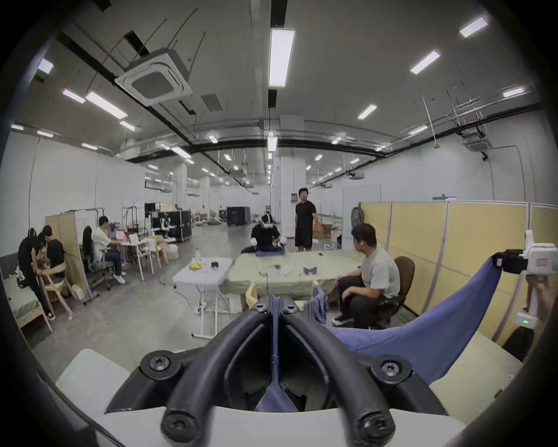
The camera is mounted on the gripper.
Seen from the camera, which is farther off, pixel (350,236) or pixel (244,181)?
=> pixel (244,181)
Quick check: how far is pixel (283,204) from pixel (283,225)?
=> roughly 0.8 meters
From the camera's point of view, is pixel (283,225) more than 3 meters away?
=> yes
